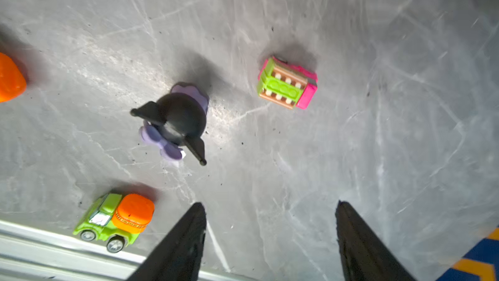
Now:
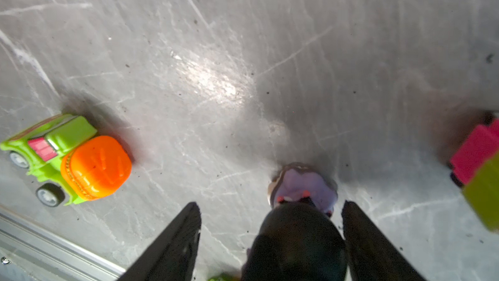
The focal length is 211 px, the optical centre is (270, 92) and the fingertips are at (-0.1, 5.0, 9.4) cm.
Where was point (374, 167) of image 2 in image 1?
[225, 87]
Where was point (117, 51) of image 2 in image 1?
out of view
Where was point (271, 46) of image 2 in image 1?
[164, 2]
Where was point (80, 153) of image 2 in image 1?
out of view
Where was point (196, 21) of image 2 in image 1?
out of view
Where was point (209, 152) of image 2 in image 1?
[111, 74]
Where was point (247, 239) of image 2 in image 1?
[138, 152]
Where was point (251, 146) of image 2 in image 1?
[146, 71]
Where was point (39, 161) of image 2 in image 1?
out of view
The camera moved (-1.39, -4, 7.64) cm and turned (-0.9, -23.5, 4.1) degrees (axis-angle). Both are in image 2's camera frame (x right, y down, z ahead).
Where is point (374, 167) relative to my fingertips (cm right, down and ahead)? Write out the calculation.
In image 1: (225, 87)
Lens distortion: small
Corrected for the turn = (225, 87) rotated by (0.9, 23.5, -4.1) degrees = (312, 84)
Parallax in y = 84 - 167 = -83 px
Pixels from centre = 84 - 92 = -8 px
Depth = (focal length * move down - pixels from centre * move ahead) / parallax = (211 * (-4) - (-8) * 7.64) / (-83) = (-844 - (-61.12)) / (-83) = -782.88 / (-83) = 9.4 cm
Right of the camera ~ 4.7 cm
Down from the camera ~ 3.1 cm
Offset = (right, down, depth) - fingertips = (4.7, 3.1, 9.4) - (-0.1, 5.0, 9.4) = (4.8, -1.9, 0.0) cm
Between the fingers? maybe
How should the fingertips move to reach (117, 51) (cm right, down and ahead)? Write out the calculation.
In image 1: out of view, so can't triangulate
Estimated depth ~ 10.5 cm
Right of the camera = (x - centre x) * depth / focal length = (117 - 270) * 10.5 / 211 = -7.6 cm
Down from the camera = (y - centre y) * depth / focal length = (51 - 92) * 10.5 / 211 = -2.0 cm
Offset = (right, down, depth) - fingertips = (-7.6, -2.0, 10.5) - (-0.1, 5.0, 9.4) = (-7.5, -7.0, 1.1) cm
Between the fingers? no
